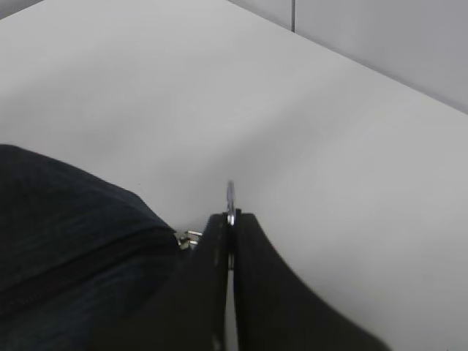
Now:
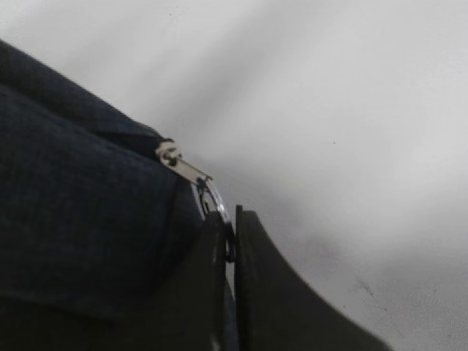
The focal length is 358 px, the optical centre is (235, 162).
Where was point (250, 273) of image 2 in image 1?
on the gripper
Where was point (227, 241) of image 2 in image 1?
on the gripper
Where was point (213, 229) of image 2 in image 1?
on the gripper
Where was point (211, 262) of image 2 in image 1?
on the gripper
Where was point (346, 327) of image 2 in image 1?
on the gripper
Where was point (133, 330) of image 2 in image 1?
on the gripper
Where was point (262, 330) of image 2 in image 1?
on the gripper
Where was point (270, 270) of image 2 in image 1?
on the gripper
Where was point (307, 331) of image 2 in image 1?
on the gripper
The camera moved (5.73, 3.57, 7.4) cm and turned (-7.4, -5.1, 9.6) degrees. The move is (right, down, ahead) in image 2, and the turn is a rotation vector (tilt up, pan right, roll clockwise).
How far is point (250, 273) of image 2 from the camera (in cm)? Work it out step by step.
Same point in image 1: it moves with the camera, so can't triangulate
Depth: about 8.2 cm
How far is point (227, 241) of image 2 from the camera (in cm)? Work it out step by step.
Same point in image 1: it moves with the camera, so can't triangulate
Depth: about 10.3 cm
